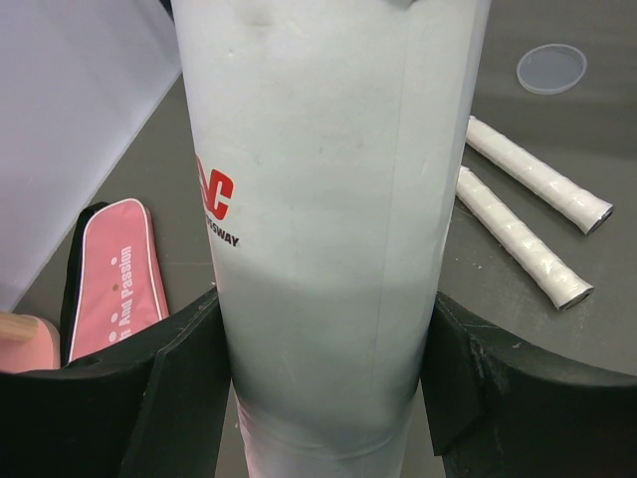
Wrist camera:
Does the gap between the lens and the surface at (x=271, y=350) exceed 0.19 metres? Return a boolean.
false

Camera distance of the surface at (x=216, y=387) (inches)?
4.5

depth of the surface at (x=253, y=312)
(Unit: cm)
9.2

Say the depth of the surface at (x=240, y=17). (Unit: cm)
6.0

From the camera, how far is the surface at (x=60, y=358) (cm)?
47.2

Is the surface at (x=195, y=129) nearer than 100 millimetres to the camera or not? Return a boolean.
true

